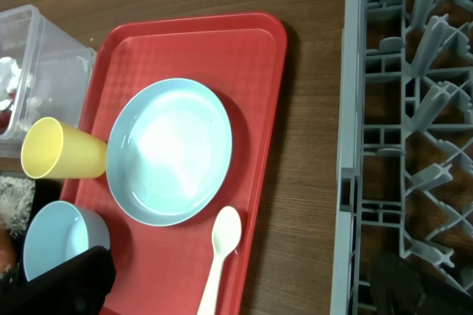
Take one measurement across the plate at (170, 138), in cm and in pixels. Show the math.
Actual size ≈ 18.5 cm
Opposite edges: (150, 225), (187, 80)
Size in the image = √((187 - 150)² + (225 - 80)²) = 150 px
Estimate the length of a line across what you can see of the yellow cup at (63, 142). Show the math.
Actual size ≈ 6.7 cm
Opposite edges: (63, 123), (63, 178)
Size in the image = 178 - 123 = 55 px
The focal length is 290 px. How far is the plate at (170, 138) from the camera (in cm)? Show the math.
Depth = focal length · actual size / size in the image = 290 · 18.5 / 150 = 35.8 cm
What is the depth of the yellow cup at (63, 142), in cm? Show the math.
Depth = focal length · actual size / size in the image = 290 · 6.7 / 55 = 35.3 cm
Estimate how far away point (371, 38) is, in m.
0.29
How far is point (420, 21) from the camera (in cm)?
25.9
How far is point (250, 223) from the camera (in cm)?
29.7
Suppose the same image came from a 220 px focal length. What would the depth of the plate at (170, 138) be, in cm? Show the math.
Depth = focal length · actual size / size in the image = 220 · 18.5 / 150 = 27.1 cm
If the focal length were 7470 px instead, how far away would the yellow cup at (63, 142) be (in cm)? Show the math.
Depth = focal length · actual size / size in the image = 7470 · 6.7 / 55 = 910.0 cm
